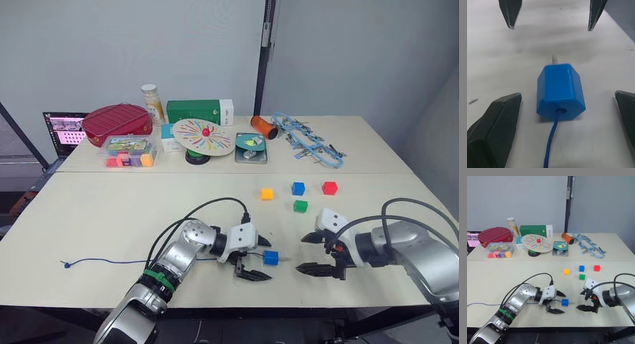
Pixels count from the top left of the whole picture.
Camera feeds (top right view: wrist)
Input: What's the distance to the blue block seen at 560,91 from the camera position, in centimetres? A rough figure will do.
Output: The depth is 8 centimetres.
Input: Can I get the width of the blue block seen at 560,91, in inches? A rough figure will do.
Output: Maybe 1 inch.
